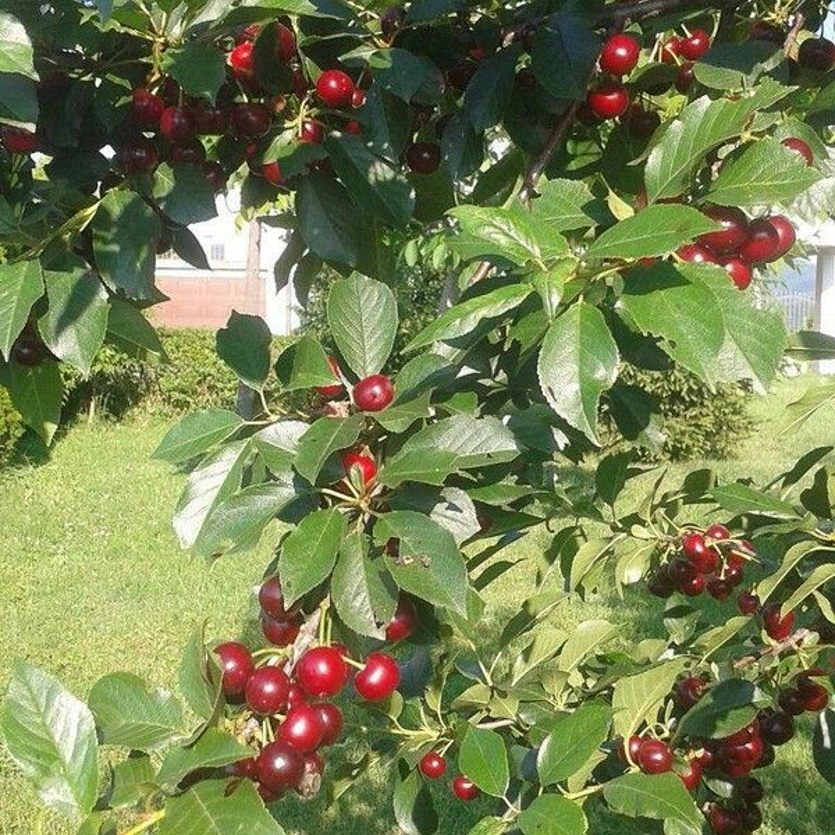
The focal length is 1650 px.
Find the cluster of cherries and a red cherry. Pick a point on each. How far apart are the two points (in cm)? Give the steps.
Cluster of cherries: pixel (301, 695), depth ~ 64.7 cm
Red cherry: pixel (234, 667), depth ~ 65.2 cm
Difference in the image plane ~ 2.9 cm
Depth difference = 65.2 - 64.7 = 0.5 cm
Distance = sqrt(difference in the image plane**2 + depth difference**2) = sqrt(2.9**2 + 0.5**2) = 2.9 cm
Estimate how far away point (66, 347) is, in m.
0.72
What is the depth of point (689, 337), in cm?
58.1
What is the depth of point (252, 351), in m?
0.76
